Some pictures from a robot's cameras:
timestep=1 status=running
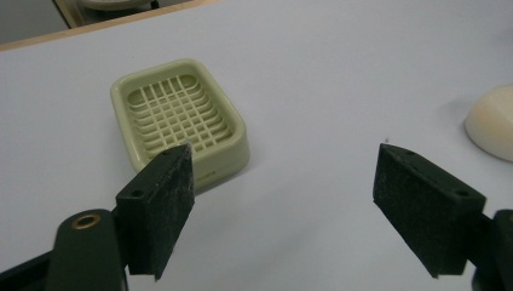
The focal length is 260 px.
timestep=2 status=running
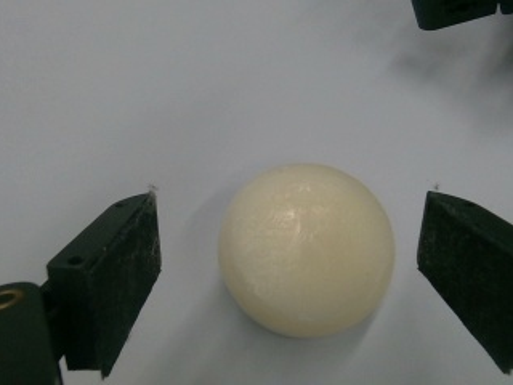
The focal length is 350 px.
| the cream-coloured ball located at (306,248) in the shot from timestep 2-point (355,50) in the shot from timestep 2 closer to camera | The cream-coloured ball located at (306,248) in the shot from timestep 2 |
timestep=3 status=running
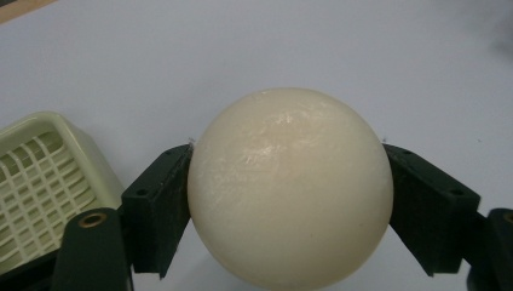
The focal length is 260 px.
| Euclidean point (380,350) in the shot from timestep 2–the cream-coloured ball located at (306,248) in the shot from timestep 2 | 5.5 centimetres |
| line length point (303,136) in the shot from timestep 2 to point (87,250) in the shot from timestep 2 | 13.9 centimetres |
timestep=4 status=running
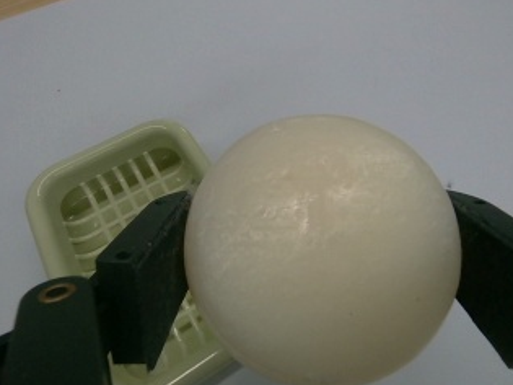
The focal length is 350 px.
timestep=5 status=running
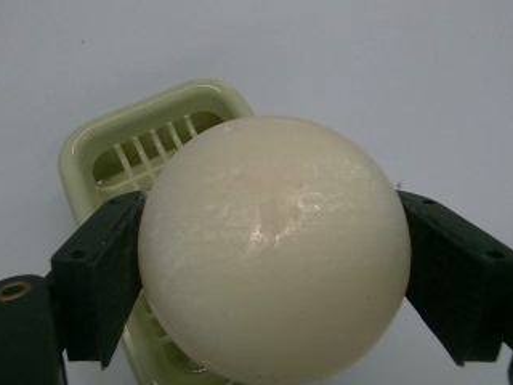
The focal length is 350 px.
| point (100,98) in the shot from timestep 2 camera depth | 20.3 centimetres |
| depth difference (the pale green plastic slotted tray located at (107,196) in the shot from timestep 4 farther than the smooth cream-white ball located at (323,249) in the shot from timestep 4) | 12.2 centimetres |
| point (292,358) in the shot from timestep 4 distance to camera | 7.0 centimetres |
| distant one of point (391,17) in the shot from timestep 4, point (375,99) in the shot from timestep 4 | Point (391,17) in the shot from timestep 4 |
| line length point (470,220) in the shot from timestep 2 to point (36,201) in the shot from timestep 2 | 18.2 centimetres |
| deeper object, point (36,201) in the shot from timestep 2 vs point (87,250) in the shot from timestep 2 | Point (36,201) in the shot from timestep 2 |
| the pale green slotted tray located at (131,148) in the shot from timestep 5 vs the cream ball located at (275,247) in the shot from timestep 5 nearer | The cream ball |
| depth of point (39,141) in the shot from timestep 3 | 18.8 centimetres |
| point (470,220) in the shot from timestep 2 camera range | 8.0 centimetres |
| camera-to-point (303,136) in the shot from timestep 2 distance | 18.8 centimetres |
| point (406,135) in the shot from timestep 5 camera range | 19.4 centimetres |
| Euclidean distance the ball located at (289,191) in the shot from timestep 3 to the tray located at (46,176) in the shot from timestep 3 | 19.0 centimetres |
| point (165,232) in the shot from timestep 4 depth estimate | 7.8 centimetres |
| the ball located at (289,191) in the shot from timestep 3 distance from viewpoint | 7.1 centimetres |
